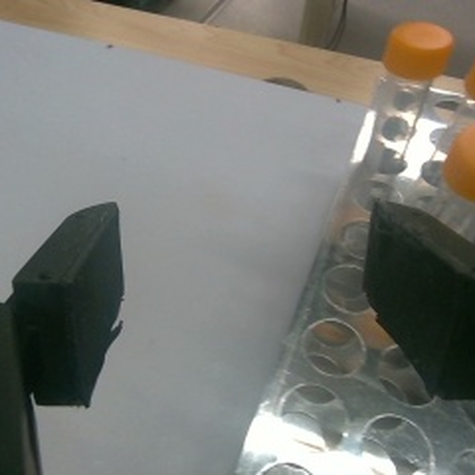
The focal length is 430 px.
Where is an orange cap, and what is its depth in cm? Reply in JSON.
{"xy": [418, 48], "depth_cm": 14.1}
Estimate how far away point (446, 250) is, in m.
0.08
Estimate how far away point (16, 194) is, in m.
0.27
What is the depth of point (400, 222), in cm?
8.9
